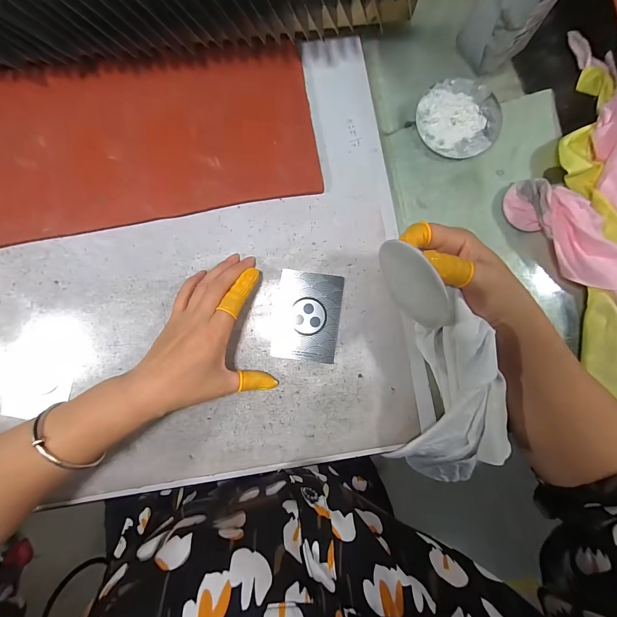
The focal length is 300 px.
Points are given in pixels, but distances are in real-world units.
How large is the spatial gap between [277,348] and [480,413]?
0.185 m

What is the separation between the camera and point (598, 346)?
28.4 centimetres

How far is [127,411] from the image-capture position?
22.8 cm

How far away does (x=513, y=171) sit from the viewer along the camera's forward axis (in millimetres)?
309

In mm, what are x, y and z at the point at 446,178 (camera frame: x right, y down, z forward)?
(142, -134, 305)

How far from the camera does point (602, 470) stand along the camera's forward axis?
22.0 centimetres

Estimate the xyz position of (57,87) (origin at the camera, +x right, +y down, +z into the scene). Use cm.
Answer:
(-26.7, -23.5, 31.5)

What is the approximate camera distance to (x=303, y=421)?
0.288m

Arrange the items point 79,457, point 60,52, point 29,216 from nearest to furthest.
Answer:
point 79,457 < point 60,52 < point 29,216

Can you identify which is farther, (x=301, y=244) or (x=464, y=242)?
(x=301, y=244)

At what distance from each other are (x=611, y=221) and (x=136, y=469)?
512 mm

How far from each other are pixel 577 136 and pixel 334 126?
0.241 metres

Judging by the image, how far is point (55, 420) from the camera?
22.7 cm

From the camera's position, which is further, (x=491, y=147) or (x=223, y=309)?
(x=491, y=147)

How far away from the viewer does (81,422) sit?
0.744ft

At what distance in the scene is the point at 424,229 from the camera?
22.7 centimetres

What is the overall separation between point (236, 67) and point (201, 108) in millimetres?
60

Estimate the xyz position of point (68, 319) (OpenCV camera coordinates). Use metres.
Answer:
(-0.247, 0.012, 0.305)

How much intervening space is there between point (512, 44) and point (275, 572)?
17.63 inches

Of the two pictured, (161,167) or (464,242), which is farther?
(161,167)

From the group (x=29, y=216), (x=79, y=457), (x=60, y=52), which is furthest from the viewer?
(x=29, y=216)

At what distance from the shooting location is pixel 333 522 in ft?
0.608

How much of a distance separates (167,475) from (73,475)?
91 mm
